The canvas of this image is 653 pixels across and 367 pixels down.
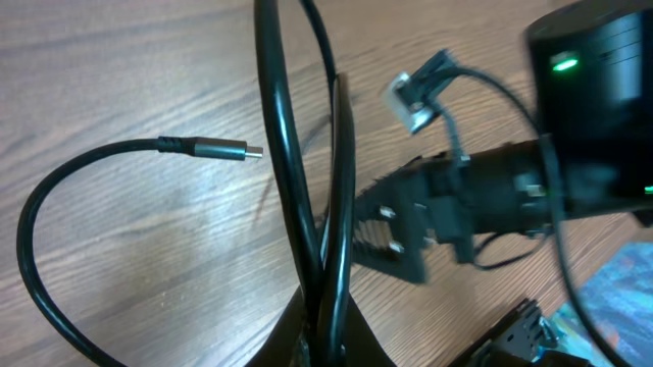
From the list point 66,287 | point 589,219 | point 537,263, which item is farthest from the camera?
point 589,219

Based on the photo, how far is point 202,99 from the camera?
402 millimetres

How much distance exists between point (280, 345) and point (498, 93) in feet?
2.227

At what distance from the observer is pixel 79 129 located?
34.6 cm

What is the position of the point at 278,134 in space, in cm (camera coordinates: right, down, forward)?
(-1.1, -1.1, 7.3)

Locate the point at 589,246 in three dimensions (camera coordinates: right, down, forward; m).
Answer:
(0.535, 0.127, 0.670)

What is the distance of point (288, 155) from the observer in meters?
0.074

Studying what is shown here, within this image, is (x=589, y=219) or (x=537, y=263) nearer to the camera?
(x=537, y=263)

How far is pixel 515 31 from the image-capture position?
2.196 feet

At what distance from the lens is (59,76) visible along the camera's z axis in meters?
0.346

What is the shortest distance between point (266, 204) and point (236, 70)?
0.175 metres

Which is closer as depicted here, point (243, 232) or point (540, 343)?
point (243, 232)

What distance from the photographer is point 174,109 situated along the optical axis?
38.7 centimetres

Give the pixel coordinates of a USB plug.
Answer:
[219, 150]

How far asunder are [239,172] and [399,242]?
0.876 ft

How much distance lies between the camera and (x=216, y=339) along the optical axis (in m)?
0.373

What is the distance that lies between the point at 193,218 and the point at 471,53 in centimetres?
55.3

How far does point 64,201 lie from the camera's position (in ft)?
1.093
